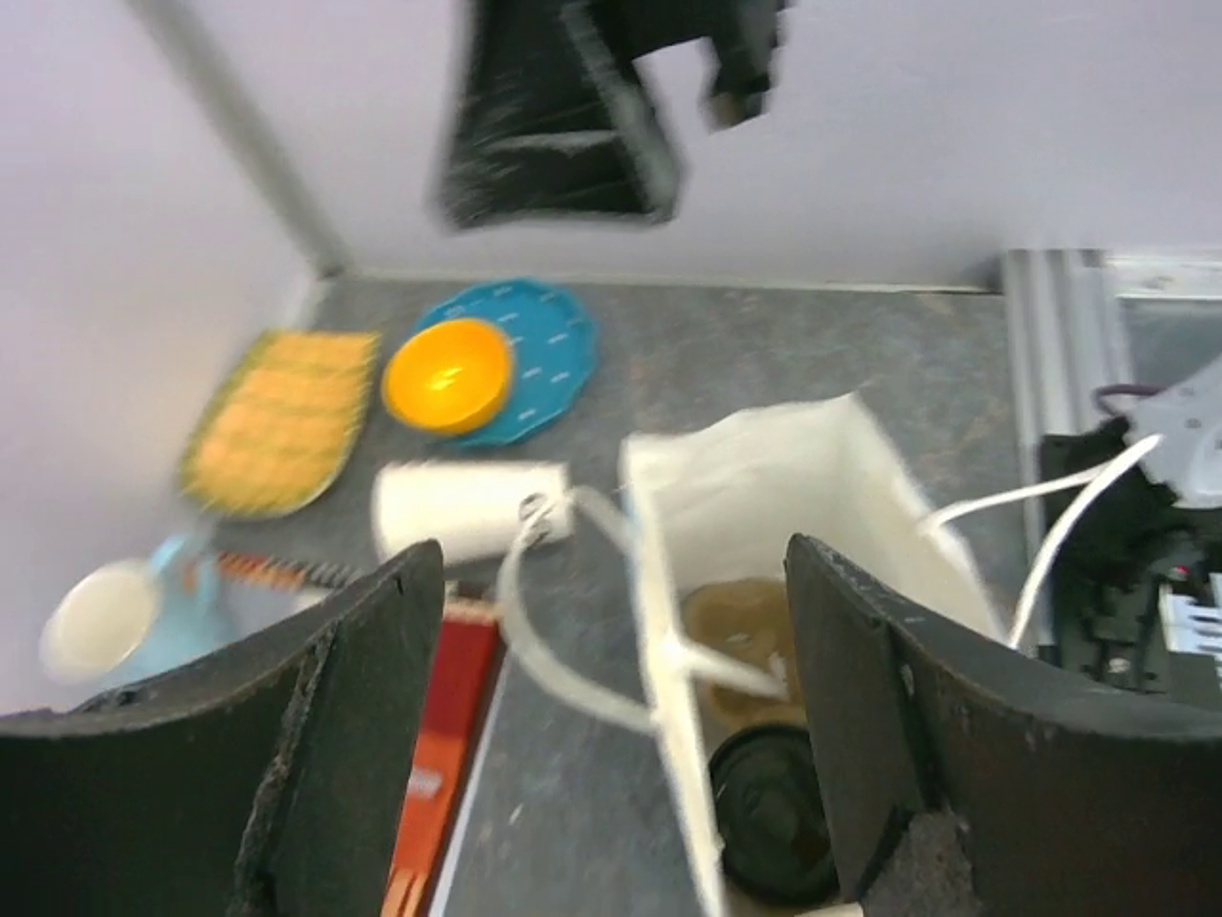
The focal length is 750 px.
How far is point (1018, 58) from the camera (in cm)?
55.0
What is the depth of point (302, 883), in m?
0.08
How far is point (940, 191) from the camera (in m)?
0.66
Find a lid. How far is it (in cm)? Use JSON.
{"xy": [766, 784], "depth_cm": 38.1}
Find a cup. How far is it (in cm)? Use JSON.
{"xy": [464, 505], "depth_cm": 57.8}
